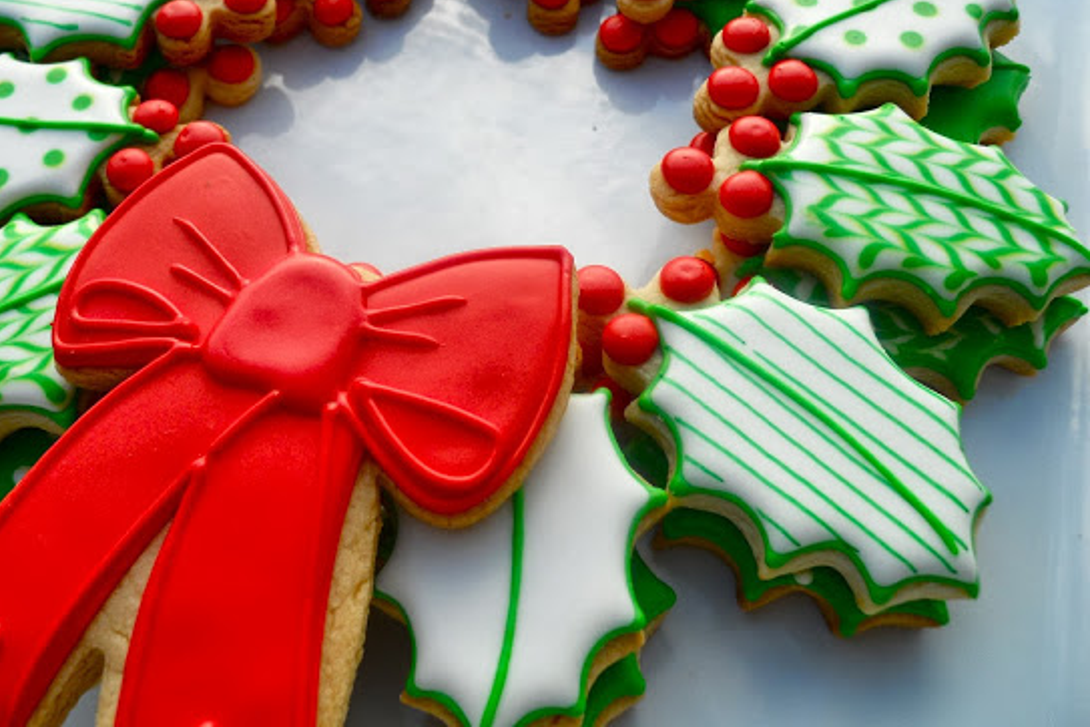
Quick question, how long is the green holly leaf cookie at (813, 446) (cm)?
7.9 centimetres

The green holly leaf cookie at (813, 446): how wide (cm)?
4.1 centimetres

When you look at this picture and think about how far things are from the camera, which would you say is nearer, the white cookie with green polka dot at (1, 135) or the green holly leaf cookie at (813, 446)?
the green holly leaf cookie

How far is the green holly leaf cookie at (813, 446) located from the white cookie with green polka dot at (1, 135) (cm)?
17.9 centimetres

